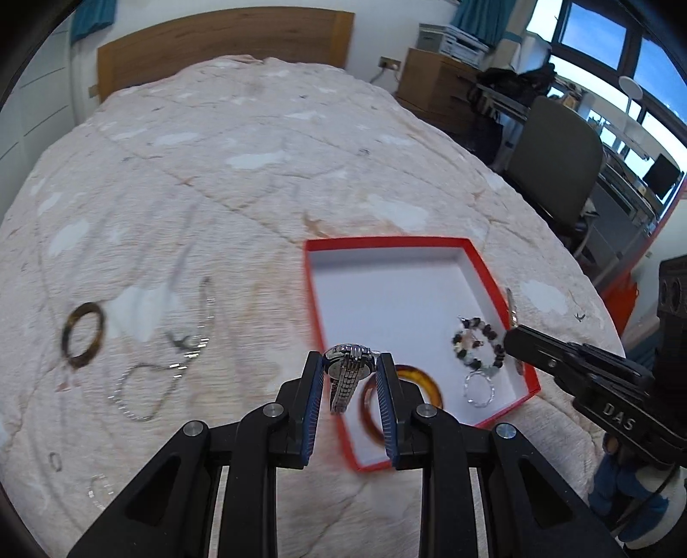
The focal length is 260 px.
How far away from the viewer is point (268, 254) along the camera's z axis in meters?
0.277

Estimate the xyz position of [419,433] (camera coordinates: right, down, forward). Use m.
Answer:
(0.022, 0.043, 0.071)

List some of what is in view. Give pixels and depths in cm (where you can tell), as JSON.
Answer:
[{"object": "amber bangle", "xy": [423, 378]}, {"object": "dark beaded bracelet", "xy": [479, 343]}, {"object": "small sparkly ring-shaped bracelet", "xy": [479, 388]}, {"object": "silver watch", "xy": [347, 368], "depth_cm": 12.3}, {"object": "red tray", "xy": [480, 266], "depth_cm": 28.9}, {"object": "sparkly hoop", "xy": [100, 491]}]

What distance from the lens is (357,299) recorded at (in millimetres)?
267

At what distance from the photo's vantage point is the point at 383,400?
3.63 inches

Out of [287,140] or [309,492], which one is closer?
[309,492]

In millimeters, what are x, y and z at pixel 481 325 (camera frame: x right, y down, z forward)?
(152, 38, 276)

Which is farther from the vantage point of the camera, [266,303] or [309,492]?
[266,303]

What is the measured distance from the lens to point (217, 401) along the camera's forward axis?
180 mm

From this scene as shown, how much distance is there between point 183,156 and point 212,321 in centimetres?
39.6

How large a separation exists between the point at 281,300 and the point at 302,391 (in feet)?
0.541

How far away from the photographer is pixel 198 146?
0.424 meters

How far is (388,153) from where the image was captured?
51.5 cm

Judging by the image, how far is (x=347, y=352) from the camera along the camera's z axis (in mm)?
124

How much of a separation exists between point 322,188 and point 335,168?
0.083 m

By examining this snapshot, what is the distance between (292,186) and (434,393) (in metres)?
0.333

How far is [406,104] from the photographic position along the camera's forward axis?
1390 millimetres

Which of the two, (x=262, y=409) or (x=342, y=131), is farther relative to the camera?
(x=342, y=131)
